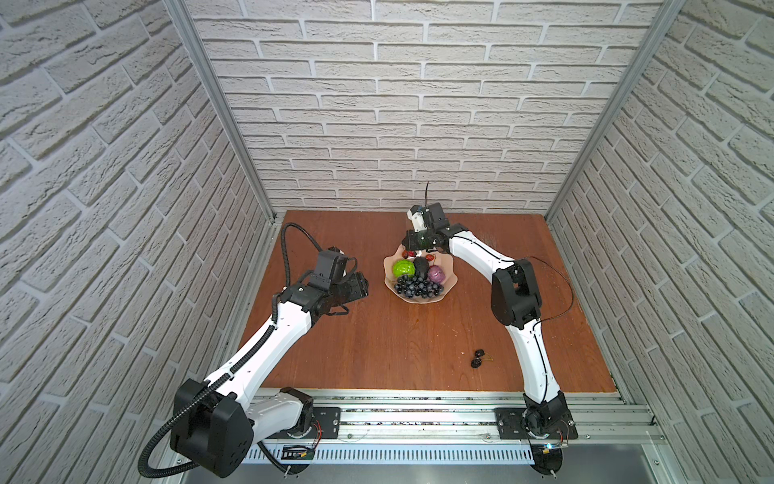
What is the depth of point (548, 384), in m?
0.653
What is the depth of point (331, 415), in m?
0.758
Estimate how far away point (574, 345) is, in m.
0.906
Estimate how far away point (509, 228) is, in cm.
124.8
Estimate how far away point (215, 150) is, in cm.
88.7
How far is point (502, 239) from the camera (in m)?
1.184
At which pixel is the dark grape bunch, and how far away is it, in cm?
(411, 286), 91.9 cm
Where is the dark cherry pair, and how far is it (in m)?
(478, 353), 0.857 m
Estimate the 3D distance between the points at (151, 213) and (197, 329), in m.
0.346
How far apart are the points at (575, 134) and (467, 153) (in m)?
0.363
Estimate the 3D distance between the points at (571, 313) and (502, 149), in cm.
61.2
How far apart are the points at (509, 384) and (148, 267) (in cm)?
95.1
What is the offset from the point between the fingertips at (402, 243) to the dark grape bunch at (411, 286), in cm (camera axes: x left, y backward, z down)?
-2.6, 11.1, 13.8
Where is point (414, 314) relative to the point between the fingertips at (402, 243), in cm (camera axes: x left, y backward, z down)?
-3.7, 7.6, 23.4
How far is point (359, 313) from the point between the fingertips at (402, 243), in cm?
28.1
